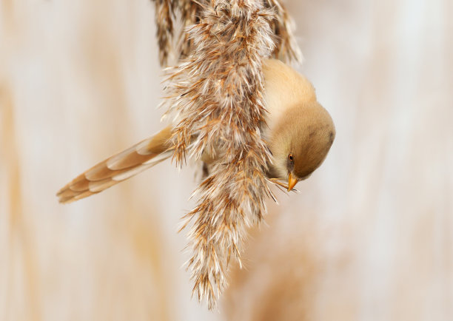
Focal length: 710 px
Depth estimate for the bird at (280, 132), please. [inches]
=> 12.4in
